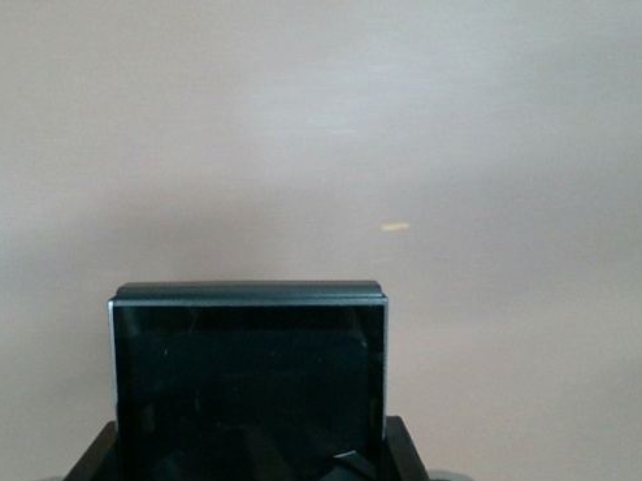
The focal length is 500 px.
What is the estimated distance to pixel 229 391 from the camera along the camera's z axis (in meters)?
0.135

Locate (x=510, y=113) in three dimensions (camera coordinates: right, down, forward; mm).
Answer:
(107, -72, 293)

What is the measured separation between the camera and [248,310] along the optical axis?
13.1cm

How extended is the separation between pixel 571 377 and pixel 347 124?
212mm

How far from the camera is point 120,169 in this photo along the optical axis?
0.273 meters

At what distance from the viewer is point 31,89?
0.261 meters

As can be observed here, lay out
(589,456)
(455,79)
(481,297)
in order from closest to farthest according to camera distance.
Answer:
(455,79), (481,297), (589,456)

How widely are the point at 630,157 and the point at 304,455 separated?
271 mm

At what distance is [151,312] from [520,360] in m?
0.258

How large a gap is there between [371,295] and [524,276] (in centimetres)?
20.7

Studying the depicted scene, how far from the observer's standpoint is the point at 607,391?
328mm

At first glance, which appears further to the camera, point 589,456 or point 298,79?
point 589,456

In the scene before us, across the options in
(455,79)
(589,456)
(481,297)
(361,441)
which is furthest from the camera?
(589,456)

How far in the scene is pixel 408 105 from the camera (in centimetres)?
28.5

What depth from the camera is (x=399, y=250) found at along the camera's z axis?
298mm

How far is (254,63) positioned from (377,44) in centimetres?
6.8

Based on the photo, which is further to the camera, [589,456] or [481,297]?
[589,456]

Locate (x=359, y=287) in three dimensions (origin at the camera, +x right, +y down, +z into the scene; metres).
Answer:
(0.010, 0.013, 0.139)

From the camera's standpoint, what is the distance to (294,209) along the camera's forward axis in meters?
0.287

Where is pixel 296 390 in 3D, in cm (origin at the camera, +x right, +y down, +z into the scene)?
(-0.7, 4.1, 13.6)

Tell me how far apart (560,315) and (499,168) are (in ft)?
0.327

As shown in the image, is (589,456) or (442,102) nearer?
(442,102)

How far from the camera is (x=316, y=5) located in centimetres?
27.1
